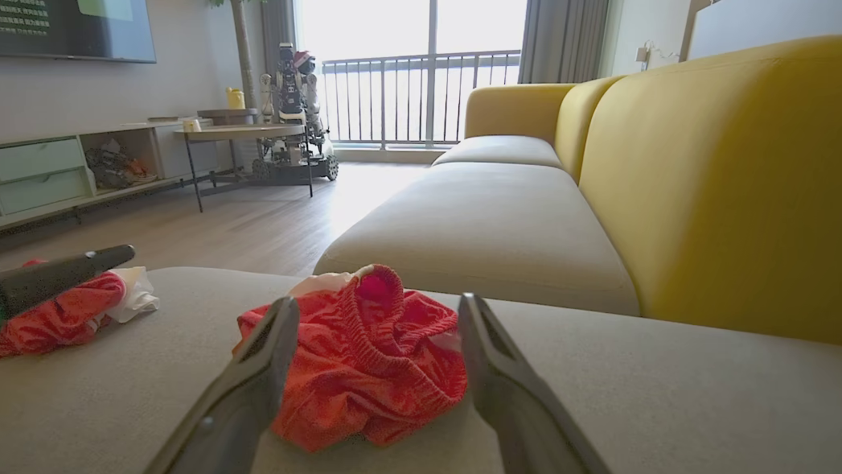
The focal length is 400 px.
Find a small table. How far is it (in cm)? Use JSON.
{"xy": [242, 133], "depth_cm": 237.8}
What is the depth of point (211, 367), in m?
0.36
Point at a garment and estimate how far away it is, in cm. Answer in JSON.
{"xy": [371, 362], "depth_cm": 25.7}
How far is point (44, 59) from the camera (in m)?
2.10
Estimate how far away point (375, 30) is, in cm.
390.4
